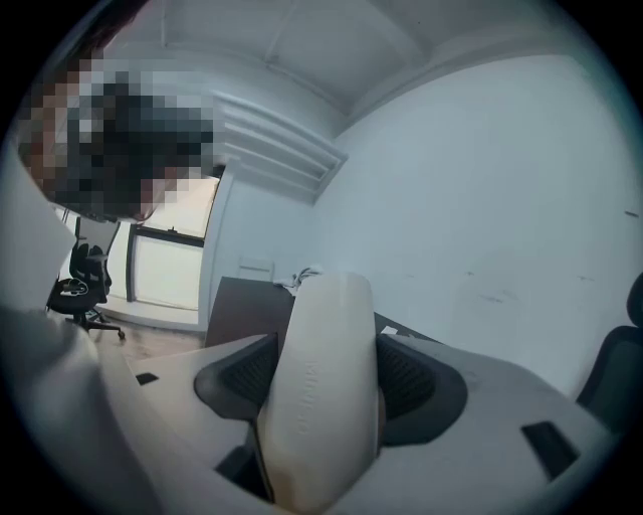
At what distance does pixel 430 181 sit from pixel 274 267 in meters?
1.677

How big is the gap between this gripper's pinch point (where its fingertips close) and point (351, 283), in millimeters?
45

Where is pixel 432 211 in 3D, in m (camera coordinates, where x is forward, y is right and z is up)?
(0.701, 0.591, 0.255)

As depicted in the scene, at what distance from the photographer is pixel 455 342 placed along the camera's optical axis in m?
0.505

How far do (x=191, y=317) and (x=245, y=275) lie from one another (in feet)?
2.806

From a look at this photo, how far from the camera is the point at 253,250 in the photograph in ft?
5.289

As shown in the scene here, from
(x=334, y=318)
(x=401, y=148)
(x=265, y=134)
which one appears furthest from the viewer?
(x=265, y=134)

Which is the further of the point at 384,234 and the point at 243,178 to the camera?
the point at 243,178

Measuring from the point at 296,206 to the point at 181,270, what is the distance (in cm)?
161.0

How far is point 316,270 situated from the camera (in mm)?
905

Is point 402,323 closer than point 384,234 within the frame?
Yes

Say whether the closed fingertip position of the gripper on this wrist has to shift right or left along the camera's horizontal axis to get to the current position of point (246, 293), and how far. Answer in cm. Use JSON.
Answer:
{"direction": "left", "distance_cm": 40.2}

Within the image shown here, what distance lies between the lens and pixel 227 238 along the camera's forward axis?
1442 mm

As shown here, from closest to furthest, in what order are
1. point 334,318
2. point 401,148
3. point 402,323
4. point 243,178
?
point 334,318, point 402,323, point 401,148, point 243,178

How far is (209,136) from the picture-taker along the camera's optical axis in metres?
1.159

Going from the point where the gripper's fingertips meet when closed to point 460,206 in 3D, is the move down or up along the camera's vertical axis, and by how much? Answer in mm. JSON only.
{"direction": "up", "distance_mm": 310}

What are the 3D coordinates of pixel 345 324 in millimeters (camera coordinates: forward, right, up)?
(93, 14, -42)

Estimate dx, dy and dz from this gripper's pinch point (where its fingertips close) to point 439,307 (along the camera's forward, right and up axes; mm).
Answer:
(500, 563, -178)

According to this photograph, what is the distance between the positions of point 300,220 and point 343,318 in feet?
6.275

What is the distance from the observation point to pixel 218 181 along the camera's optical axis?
5.098 feet

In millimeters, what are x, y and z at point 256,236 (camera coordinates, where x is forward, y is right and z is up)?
(1619, -743, 247)

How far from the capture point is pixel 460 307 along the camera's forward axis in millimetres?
526

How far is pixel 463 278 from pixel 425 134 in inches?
37.47

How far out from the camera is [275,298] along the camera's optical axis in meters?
0.794

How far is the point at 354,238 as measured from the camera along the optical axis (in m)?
1.199

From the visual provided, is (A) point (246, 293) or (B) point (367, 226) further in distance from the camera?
(B) point (367, 226)

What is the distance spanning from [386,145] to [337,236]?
0.904 m
